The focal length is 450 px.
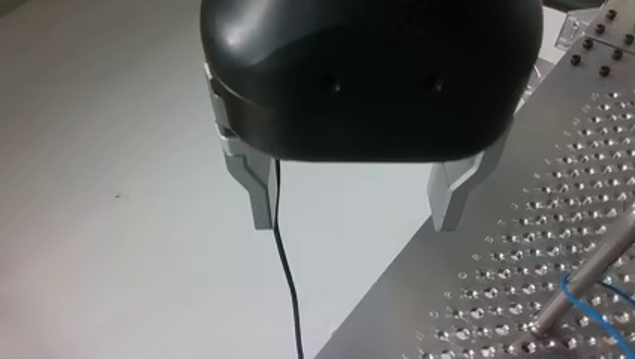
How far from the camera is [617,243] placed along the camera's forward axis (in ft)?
0.71

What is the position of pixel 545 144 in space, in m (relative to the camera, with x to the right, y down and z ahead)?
(0.203, -0.045, 0.416)

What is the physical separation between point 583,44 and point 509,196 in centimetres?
21.7

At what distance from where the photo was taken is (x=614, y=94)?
0.44 m

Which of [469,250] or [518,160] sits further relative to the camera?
[518,160]

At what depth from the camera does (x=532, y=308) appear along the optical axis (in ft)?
1.10

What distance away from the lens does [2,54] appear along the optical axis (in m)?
1.24

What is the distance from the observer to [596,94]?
444 millimetres

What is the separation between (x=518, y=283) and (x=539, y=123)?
168 mm

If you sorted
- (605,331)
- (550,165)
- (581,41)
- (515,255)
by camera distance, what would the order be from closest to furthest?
(605,331), (515,255), (550,165), (581,41)

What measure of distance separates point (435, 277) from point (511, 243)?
0.227 feet

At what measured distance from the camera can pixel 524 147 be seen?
1.367 ft

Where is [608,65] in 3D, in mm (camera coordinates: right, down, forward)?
(292, -131, 465)

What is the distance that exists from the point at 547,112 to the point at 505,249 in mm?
158

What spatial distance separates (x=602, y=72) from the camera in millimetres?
455

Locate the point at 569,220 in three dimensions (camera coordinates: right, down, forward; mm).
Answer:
(201, 22, 372)

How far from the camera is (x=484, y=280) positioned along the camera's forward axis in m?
0.35

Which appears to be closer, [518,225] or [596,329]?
[596,329]

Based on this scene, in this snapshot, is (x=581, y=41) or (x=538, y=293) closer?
(x=538, y=293)

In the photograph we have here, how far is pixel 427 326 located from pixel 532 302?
80mm

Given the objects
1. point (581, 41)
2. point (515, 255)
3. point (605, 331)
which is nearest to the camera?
point (605, 331)

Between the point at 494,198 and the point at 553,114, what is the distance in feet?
0.38

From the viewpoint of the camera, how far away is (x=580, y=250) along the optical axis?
35.6cm
